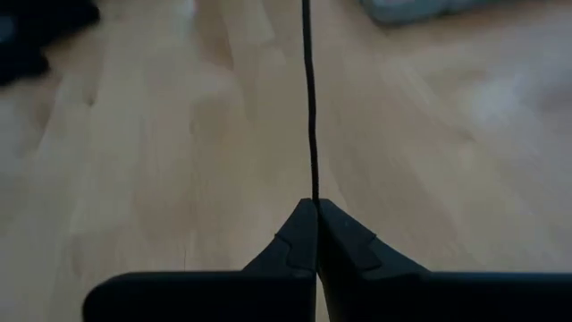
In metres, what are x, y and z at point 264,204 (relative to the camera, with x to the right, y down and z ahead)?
(-0.015, 0.026, 0.176)

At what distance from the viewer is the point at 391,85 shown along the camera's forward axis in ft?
0.70

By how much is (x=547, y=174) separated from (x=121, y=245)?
24.7 centimetres

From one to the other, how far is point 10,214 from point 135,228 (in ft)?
0.34

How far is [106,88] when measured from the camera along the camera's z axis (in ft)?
0.89

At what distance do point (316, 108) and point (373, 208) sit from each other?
8.7 cm

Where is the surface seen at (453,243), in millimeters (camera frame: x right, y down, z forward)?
(83, 41, 146)

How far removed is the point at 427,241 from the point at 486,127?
0.288 feet

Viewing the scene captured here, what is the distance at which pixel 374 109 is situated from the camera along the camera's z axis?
0.669ft

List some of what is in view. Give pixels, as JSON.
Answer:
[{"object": "cord", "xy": [311, 108]}]

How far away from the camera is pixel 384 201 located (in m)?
0.16

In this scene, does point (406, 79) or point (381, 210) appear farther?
point (406, 79)

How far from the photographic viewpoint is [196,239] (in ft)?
0.56

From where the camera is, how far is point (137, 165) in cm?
21.0

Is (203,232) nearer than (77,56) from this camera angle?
Yes

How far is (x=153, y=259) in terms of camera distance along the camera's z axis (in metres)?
0.17

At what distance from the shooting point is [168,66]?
0.28 metres

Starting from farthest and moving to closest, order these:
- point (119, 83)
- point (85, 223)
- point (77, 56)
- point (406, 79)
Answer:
point (77, 56)
point (119, 83)
point (406, 79)
point (85, 223)
